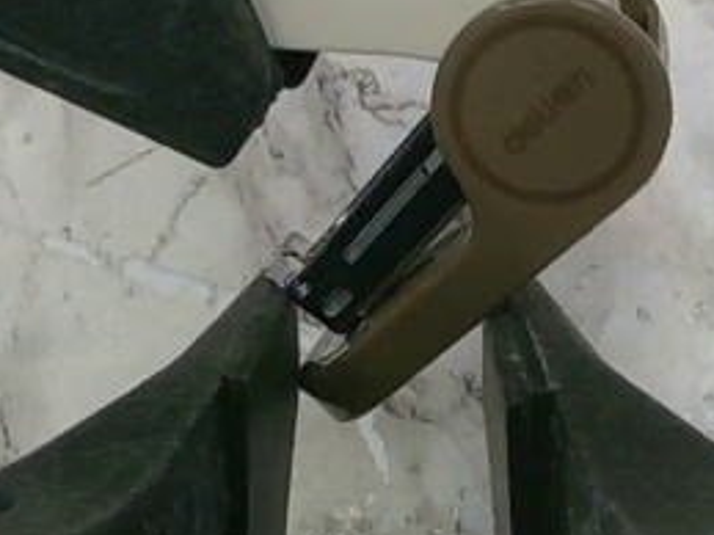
If I'm looking through this camera, how far away is point (607, 519)? Round it. Write numbers in words. -> Seven centimetres
How far apart, point to point, are point (607, 519) and point (155, 78)? Round it. Write numbers in words. -> Seven centimetres
Point (481, 528): more than 34 centimetres from the lens or not? Return a boolean. -> False
Which one's nearer, point (707, 75) or point (351, 401)? -> Point (351, 401)
What depth would a depth sensor at the camera report for point (183, 282)? Round it. Write numbers in words. -> Twenty-seven centimetres
How far off is point (481, 528) from point (616, 241)? Round it. Write numbers in words. -> Seven centimetres
What's the spatial distance between point (183, 282) and point (351, 401)? Round it. Write numbers in words. -> Fourteen centimetres
